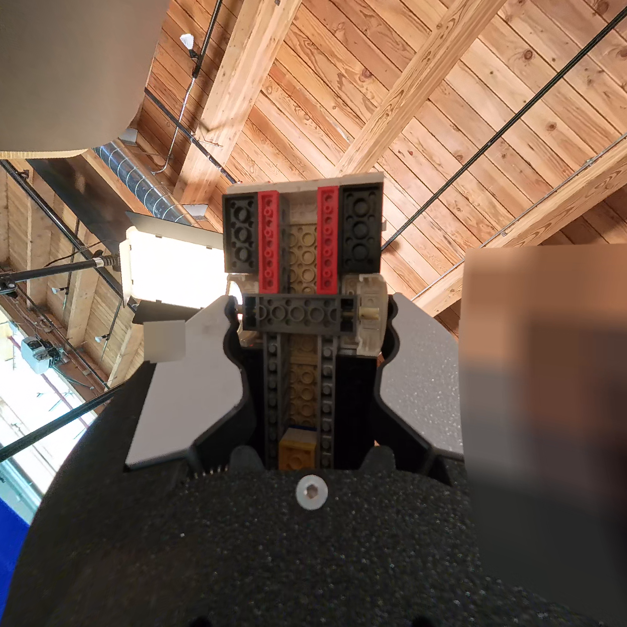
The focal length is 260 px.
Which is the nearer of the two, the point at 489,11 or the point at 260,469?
the point at 260,469

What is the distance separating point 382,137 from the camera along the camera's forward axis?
191.6 cm

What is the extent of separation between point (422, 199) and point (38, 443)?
23.766ft

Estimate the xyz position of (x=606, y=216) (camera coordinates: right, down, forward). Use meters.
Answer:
(1.968, -0.652, 1.765)

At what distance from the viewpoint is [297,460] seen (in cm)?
11.2

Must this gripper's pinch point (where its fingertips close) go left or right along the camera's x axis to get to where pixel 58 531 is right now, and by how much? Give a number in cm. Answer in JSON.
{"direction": "left", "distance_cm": 4.6}

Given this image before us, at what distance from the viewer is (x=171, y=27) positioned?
256.0 centimetres

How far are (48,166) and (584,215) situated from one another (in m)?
4.615

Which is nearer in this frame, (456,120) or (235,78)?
(456,120)

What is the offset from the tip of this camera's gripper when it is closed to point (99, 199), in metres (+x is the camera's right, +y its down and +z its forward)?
(-2.189, -1.159, 2.551)

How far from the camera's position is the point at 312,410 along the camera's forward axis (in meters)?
0.115

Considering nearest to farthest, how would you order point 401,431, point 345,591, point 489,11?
point 345,591
point 401,431
point 489,11

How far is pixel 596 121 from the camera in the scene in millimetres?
1645

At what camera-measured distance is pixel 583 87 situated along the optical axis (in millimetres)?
1621

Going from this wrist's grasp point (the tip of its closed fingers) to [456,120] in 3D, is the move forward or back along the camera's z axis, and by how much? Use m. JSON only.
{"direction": "forward", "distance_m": 1.776}

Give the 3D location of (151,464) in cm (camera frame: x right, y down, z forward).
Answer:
(-3.6, 3.3, 5.8)

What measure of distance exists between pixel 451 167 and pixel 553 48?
76.8 cm

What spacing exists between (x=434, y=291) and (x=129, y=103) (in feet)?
7.119

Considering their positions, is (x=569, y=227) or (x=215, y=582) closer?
(x=215, y=582)

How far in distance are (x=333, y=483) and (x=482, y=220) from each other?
2.519 meters

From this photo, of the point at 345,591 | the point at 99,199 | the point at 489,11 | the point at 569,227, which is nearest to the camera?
the point at 345,591

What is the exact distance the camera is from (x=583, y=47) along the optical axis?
1565 mm

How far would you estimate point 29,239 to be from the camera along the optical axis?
462.3 centimetres

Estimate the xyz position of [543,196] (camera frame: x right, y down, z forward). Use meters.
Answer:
(1.630, -0.829, 1.864)

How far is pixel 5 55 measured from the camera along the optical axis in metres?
0.264

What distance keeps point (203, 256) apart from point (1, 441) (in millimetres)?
6662

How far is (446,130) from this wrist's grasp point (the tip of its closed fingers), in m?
2.475
